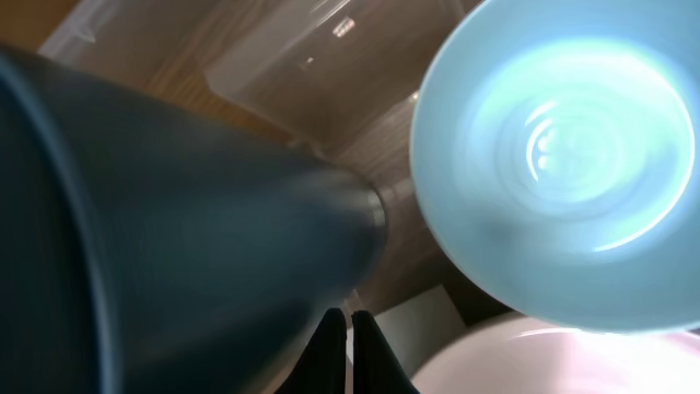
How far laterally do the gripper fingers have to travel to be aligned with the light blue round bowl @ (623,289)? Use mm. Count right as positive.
97

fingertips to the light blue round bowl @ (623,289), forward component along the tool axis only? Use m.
0.027

